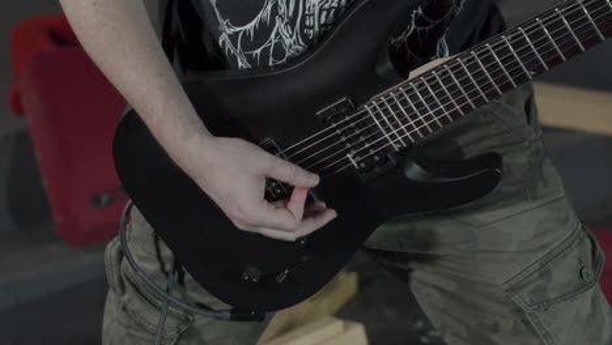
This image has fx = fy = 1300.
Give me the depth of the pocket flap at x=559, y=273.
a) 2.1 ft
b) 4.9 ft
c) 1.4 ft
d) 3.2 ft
b)
